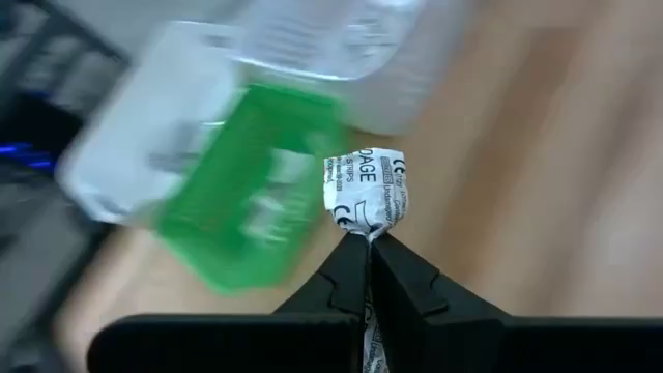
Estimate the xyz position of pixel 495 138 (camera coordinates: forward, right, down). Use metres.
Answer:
(0.236, 0.114, -0.036)

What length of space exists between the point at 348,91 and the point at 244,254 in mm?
165

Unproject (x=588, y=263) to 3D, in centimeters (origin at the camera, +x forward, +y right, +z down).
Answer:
(18.6, 14.3, 4.2)

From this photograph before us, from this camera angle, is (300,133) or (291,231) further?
(300,133)

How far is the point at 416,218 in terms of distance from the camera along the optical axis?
9.42 inches

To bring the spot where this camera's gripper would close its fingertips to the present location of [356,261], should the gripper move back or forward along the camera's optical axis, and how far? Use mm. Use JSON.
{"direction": "back", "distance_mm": 30}

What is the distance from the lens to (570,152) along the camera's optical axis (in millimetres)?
212

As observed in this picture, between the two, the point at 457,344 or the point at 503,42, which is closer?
the point at 457,344

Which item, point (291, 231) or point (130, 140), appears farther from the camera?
point (130, 140)

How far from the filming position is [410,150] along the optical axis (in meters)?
0.262

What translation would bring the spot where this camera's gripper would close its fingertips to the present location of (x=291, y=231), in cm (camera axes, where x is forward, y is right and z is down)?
(14.8, -4.2, 1.3)

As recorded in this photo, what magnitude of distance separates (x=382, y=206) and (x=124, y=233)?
38.2 cm

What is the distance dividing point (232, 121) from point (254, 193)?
67 mm

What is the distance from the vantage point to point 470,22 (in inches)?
11.20

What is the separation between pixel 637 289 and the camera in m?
0.173

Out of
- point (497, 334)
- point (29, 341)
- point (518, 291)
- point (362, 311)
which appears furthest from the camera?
point (29, 341)

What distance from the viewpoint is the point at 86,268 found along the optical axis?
38.7cm

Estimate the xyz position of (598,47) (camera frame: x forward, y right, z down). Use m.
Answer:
(0.229, 0.183, -0.098)

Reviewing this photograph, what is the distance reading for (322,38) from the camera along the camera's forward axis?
34.5 centimetres

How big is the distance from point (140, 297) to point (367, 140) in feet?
0.888

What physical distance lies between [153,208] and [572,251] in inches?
11.79

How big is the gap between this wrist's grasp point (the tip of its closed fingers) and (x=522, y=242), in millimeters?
143

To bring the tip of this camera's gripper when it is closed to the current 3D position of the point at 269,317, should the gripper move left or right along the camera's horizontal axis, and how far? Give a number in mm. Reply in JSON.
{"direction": "left", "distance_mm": 17}

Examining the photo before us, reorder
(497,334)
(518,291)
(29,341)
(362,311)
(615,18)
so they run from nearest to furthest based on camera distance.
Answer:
(497,334) < (362,311) < (518,291) < (615,18) < (29,341)

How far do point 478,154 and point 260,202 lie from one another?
0.185 metres

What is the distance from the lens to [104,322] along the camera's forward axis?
13.37 inches

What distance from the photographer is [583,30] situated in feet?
0.782
